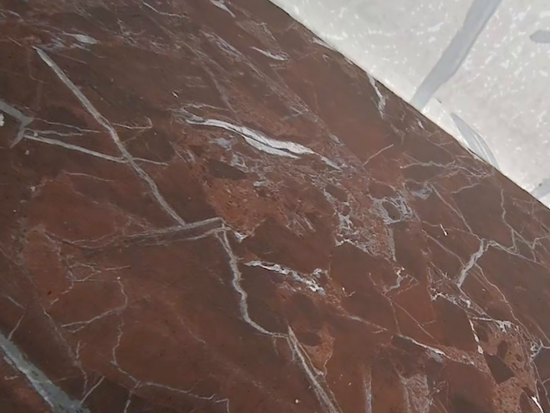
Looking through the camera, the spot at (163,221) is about 289 mm away.
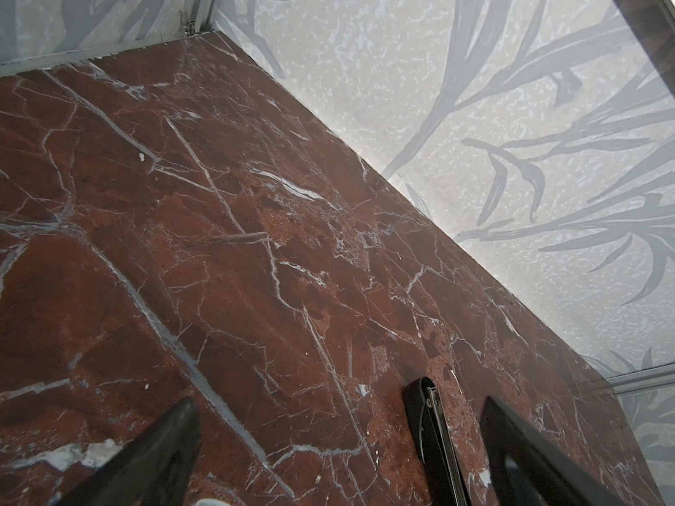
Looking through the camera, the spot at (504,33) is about 397 mm away.
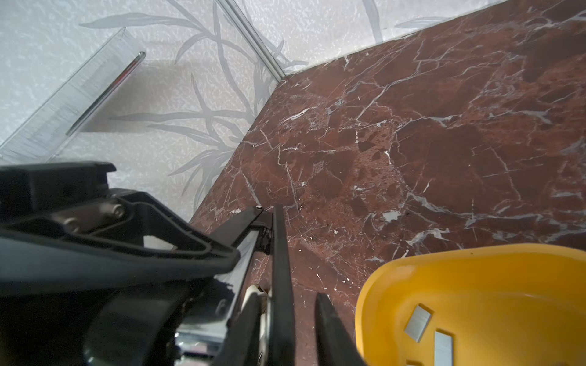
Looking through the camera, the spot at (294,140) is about 497 mm away.
